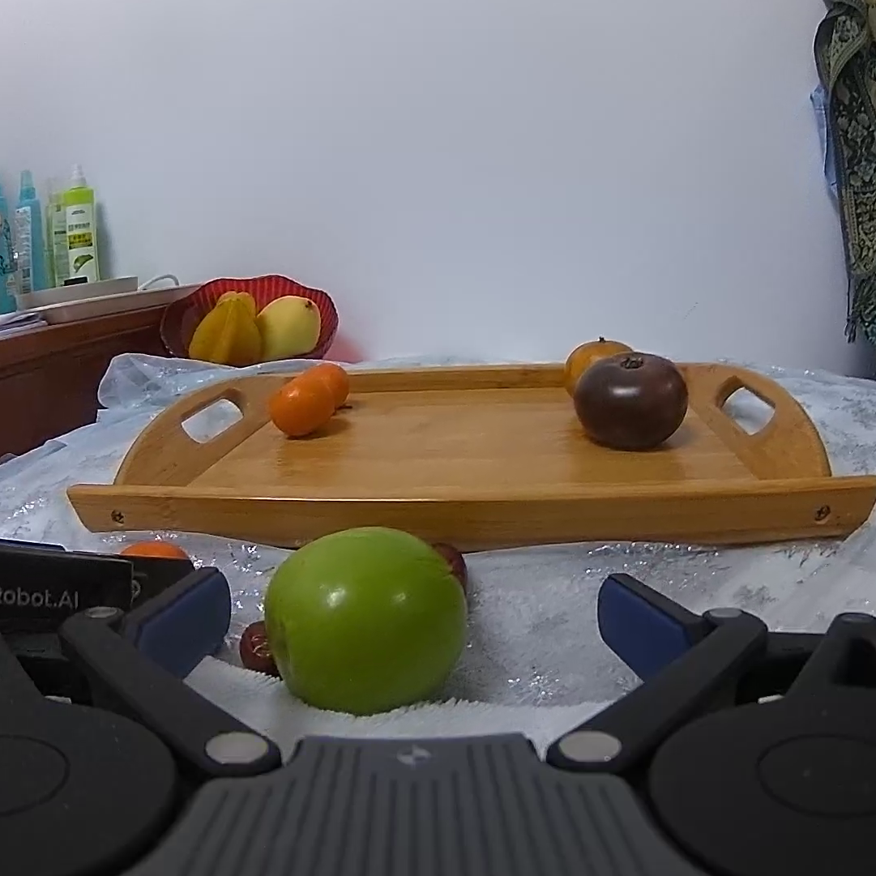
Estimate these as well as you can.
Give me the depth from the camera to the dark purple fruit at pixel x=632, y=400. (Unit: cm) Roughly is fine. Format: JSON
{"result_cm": 30}

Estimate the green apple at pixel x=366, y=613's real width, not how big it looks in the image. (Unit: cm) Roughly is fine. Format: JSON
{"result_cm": 6}

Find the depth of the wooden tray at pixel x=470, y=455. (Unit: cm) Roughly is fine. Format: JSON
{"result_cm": 33}

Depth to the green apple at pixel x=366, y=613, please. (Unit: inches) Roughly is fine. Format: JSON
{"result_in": 6}

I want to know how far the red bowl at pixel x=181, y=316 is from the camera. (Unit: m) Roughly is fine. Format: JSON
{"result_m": 0.71}

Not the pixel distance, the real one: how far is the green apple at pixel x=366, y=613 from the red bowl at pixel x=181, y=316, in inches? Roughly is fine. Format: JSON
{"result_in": 26}

